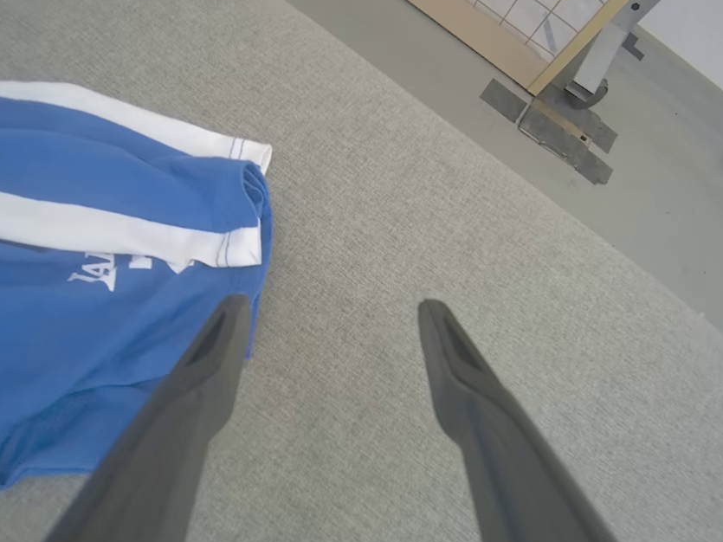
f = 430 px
Estimate the true distance between the spot at pixel <657, 47> and the spot at pixel <500, 290>. Give it in metres. Digits only.

0.764

Which is nearest the camera out of the spot at pixel <195, 216> and the spot at pixel <211, 61>?

spot at pixel <195, 216>

Estimate the distance from the camera to the spot at pixel <385, 254>. Give it in metres. Digits only.

0.220

Find the depth of the spot at pixel <674, 441>. Give it in metres. Digits only.

0.239

Tell me the distance between the camera and the spot at pixel <178, 68>. Give it in metres. Digits only.

0.216

